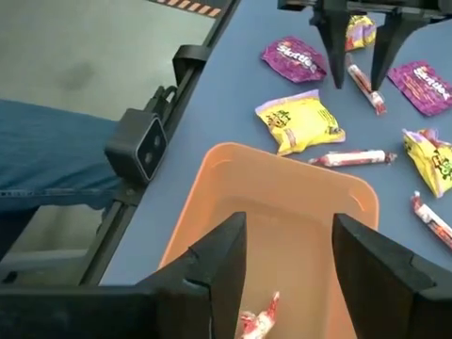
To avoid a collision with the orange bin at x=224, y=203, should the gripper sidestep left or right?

right

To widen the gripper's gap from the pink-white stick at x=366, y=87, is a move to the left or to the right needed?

left

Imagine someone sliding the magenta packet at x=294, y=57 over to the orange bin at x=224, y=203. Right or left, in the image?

left

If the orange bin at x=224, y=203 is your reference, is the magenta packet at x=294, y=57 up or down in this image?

up

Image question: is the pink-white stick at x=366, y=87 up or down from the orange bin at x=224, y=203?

up

